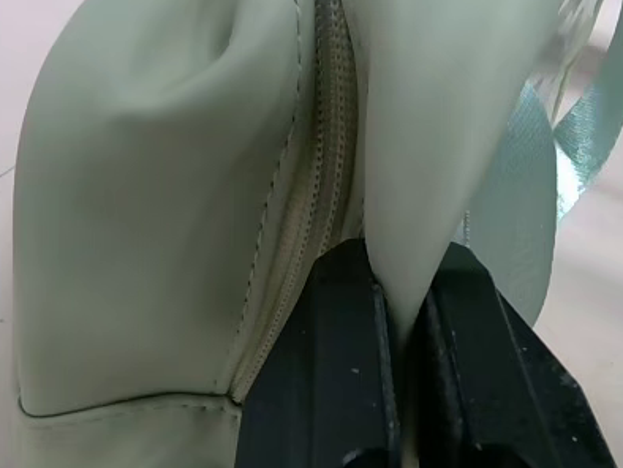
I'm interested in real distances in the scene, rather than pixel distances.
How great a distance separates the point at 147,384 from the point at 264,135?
4.9 centimetres

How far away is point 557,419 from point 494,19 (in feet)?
0.15

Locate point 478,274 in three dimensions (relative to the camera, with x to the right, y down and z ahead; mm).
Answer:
(19, 5, 71)

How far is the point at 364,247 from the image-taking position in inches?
3.15

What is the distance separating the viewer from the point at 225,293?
0.10m

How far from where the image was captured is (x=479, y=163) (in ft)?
0.23

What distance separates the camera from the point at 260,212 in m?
0.10

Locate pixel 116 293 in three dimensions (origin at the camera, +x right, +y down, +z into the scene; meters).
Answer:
(-0.031, 0.009, 0.099)

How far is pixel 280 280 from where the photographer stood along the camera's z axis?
100mm

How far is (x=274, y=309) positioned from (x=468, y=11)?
54 millimetres

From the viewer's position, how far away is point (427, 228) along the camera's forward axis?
2.79 inches

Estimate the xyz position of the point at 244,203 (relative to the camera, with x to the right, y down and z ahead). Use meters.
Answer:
(-0.010, -0.005, 0.096)

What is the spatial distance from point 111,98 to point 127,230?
0.02 meters

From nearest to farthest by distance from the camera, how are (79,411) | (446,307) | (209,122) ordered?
(446,307)
(209,122)
(79,411)

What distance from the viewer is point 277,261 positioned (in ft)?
0.33

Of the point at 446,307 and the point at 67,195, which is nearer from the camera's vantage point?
the point at 446,307

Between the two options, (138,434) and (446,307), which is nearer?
(446,307)

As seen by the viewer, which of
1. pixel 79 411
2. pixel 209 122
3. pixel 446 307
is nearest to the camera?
pixel 446 307

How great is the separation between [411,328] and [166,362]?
0.05m

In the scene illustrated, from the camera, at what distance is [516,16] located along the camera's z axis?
0.241ft

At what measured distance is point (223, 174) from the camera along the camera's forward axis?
0.09 m

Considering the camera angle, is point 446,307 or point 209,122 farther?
point 209,122
